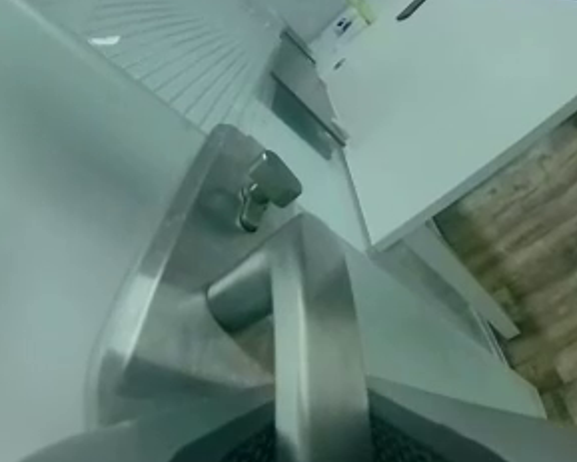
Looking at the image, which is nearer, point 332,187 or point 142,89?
point 142,89

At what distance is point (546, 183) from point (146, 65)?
4.070ft

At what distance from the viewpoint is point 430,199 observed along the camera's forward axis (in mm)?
401

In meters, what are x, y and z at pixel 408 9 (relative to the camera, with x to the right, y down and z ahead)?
(0.425, -0.836, 0.906)

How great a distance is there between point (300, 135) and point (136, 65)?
36.1cm

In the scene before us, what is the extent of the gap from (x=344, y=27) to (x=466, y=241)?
1287mm

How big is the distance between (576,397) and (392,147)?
2.683ft

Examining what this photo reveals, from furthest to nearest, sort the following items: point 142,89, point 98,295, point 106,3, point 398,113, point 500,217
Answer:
point 500,217 → point 398,113 → point 106,3 → point 142,89 → point 98,295

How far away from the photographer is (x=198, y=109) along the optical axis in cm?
37.3

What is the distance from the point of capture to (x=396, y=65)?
0.725m

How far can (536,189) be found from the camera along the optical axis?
34.87 inches

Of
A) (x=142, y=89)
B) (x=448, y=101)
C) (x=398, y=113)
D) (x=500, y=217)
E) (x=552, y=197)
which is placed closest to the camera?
(x=142, y=89)

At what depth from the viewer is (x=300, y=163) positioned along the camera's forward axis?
0.526 m

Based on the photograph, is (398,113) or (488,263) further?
(488,263)

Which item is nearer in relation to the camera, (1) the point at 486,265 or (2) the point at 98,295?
(2) the point at 98,295

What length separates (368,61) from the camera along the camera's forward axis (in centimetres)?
90.2

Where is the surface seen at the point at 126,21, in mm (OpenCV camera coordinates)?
(-245, -303, 366)

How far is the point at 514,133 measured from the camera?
0.333m

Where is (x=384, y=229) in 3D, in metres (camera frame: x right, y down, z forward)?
(0.148, -0.003, 0.445)

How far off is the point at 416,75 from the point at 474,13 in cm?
25.2

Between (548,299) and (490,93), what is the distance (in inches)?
27.48

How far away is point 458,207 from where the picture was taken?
114.2 cm

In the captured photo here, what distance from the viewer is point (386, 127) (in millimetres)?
593
